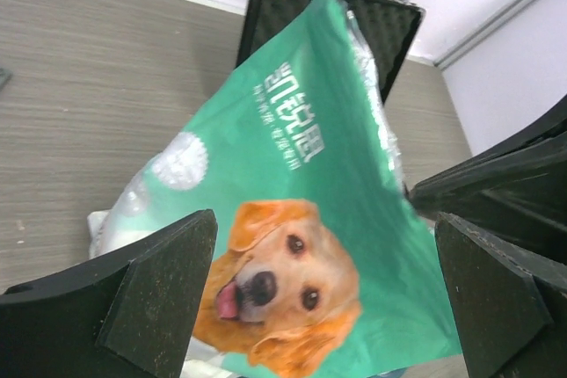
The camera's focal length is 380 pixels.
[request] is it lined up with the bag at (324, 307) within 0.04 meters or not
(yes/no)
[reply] no
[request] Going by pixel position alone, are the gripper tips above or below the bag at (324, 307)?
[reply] above
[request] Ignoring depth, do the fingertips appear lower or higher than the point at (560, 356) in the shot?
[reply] higher
